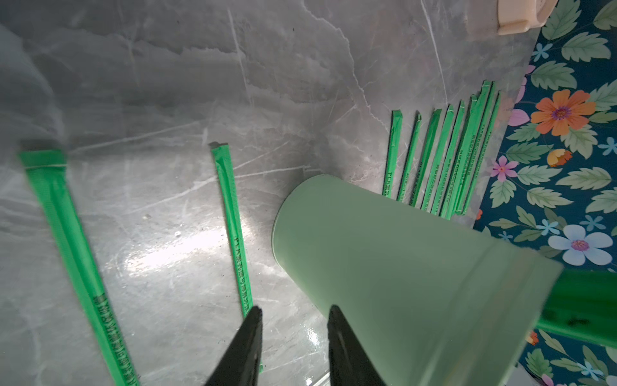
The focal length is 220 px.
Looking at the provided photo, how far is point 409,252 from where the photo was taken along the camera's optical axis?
11.5cm

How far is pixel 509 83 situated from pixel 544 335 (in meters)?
0.59

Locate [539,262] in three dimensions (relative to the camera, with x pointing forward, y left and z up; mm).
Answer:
(91, -102, -27)

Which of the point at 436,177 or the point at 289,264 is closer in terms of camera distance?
the point at 289,264

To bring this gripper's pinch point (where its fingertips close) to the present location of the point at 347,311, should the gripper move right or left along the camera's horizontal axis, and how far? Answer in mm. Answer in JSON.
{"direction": "right", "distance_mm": 28}

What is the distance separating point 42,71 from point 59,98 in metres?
0.01

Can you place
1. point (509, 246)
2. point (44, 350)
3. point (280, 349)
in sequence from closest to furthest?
point (509, 246), point (44, 350), point (280, 349)

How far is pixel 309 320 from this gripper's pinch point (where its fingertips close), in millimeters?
197

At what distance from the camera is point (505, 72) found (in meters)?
0.38

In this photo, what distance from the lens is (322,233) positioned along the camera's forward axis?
153 millimetres

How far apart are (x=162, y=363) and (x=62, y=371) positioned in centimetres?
5.8

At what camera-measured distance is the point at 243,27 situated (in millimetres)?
132

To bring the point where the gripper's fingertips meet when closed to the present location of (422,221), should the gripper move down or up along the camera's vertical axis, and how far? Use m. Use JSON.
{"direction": "up", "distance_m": 0.035}

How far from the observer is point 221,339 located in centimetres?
19.6

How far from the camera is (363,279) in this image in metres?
0.12

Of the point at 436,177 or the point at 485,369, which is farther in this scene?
the point at 436,177

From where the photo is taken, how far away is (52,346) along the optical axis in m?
0.13

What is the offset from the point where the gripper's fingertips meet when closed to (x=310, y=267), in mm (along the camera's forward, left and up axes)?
(60, -8, 1)

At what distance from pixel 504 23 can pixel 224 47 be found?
1.369 ft

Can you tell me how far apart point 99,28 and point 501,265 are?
0.21m

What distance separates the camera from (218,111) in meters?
0.14

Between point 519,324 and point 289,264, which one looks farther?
point 289,264

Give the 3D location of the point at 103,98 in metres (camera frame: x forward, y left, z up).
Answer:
(0.108, 0.097, 0.045)

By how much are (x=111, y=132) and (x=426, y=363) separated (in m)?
0.18

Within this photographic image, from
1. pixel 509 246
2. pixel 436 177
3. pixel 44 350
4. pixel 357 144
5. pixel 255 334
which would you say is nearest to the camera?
pixel 255 334

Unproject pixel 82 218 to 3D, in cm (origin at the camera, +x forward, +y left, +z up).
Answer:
(11.7, 11.7, -1.2)

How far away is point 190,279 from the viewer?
0.531 feet
